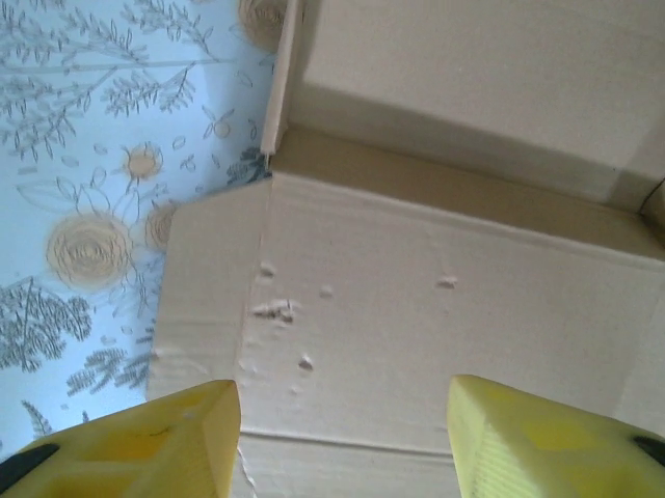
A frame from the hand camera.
What is the range offset of the point at 249,148 behind the point at 79,228? (in m) Answer in a sentence.
With the point at 79,228 set to zero depth, the point at 249,148 sits at 0.034 metres.
In this picture, how far from the camera is the point at 594,233? (in m) Tell me briefly.
The camera depth at the point at 594,233 is 0.251 metres.
How far from the camera would you say the point at 365,82 is? (in m) Answer in a sentence.
The point at 365,82 has a depth from the camera of 0.243 metres.
